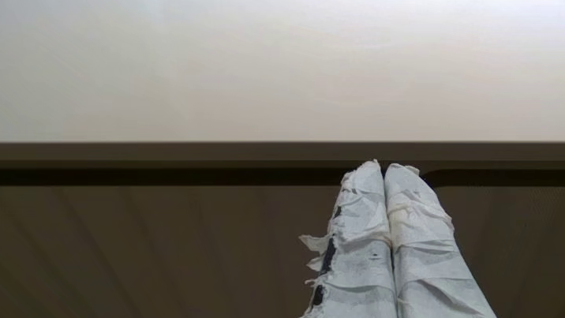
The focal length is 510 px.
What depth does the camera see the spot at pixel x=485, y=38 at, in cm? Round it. ~35 cm
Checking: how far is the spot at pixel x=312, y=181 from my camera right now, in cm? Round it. ~31 cm
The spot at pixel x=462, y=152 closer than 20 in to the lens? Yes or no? yes
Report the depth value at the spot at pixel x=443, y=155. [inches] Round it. ~11 in
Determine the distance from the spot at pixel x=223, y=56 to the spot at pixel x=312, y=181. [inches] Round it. ~5 in
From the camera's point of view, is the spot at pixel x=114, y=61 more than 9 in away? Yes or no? yes
